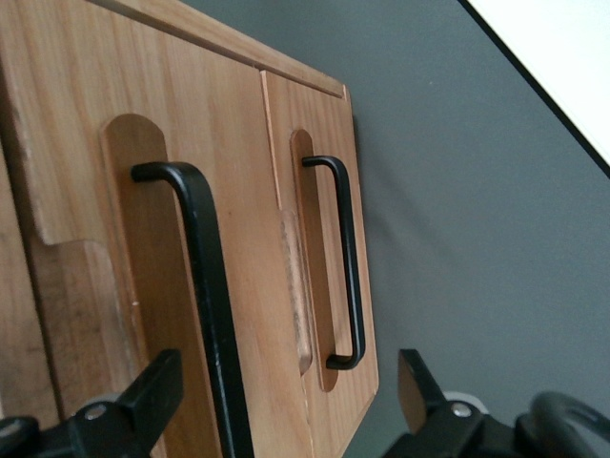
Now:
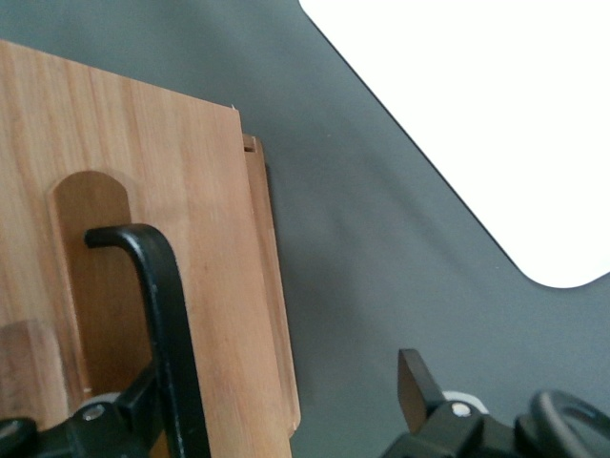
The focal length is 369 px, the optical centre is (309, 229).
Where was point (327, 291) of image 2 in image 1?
[418, 251]
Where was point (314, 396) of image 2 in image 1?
[395, 361]
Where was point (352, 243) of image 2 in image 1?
[451, 200]
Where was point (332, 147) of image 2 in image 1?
[434, 95]
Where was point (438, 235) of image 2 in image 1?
[556, 189]
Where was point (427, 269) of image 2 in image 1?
[539, 227]
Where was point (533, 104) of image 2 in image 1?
out of view
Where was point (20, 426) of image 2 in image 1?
on the gripper
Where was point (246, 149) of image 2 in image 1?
[335, 96]
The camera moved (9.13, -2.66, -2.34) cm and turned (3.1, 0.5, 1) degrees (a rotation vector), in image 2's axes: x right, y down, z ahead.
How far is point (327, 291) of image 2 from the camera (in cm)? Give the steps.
Same point in image 1: (418, 251)
Lens distortion: small
With the camera's turn undone = (418, 251) rotated by (-3.1, -0.5, -1) degrees = (416, 269)
Parallax in x = 416 - 327 = 89 px
Pixels from centre = 416 - 309 = 107 px
Depth = (focal length × move right - pixels from centre × move ahead) / parallax = (369 × 9.13 - 107 × (-2.34)) / 89 = (3368.97 - (-250.38)) / 89 = 3619.35 / 89 = 40.7 cm
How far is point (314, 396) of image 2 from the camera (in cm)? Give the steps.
Same point in image 1: (395, 361)
Lens distortion: small
With the camera's turn undone = (395, 361) rotated by (-3.1, -0.5, -1) degrees = (396, 382)
Parallax in x = 396 - 314 = 82 px
Pixels from centre = 396 - 309 = 87 px
Depth = (focal length × move right - pixels from centre × move ahead) / parallax = (369 × 9.13 - 87 × (-2.34)) / 82 = (3368.97 - (-203.58)) / 82 = 3572.55 / 82 = 43.6 cm
